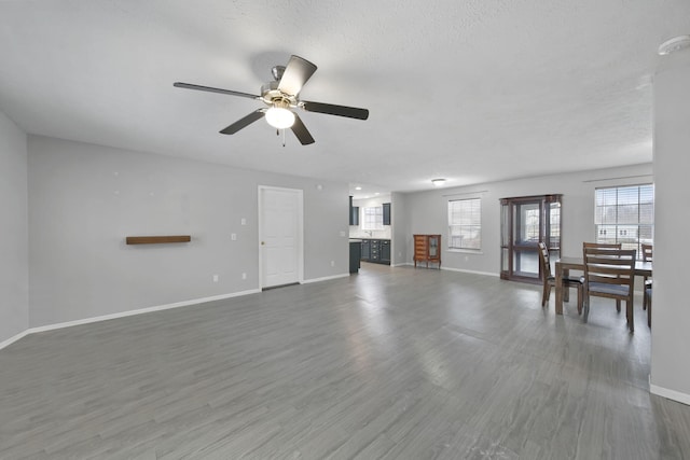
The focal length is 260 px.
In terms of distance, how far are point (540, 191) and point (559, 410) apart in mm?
5455

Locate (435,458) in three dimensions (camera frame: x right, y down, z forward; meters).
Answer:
(0.48, 1.23, 1.41)

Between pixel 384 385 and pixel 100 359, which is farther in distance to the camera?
pixel 100 359

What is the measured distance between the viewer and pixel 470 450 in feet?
4.77

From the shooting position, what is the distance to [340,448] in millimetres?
1476

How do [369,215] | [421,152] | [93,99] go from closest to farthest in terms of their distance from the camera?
[93,99] → [421,152] → [369,215]

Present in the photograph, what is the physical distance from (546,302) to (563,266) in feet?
2.81

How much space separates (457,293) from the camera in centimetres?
491

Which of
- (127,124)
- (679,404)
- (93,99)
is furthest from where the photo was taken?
(127,124)

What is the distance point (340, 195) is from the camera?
21.6 ft

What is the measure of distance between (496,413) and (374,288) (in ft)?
12.1

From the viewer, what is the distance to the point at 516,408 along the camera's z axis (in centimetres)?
179

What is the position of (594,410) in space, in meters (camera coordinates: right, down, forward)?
(1.68, 1.22, 1.76)

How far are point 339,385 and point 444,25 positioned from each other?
2.54 meters

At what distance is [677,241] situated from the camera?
6.04 feet

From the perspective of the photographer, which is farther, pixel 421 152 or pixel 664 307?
pixel 421 152

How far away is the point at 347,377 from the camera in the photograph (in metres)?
2.19

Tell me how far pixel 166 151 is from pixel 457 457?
478 cm

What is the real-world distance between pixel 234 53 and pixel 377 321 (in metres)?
3.17

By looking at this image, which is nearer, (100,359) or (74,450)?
(74,450)

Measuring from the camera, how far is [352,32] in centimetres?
154

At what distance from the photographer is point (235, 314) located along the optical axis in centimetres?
384

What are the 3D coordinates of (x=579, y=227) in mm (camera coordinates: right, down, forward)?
(4820, -44, 5383)
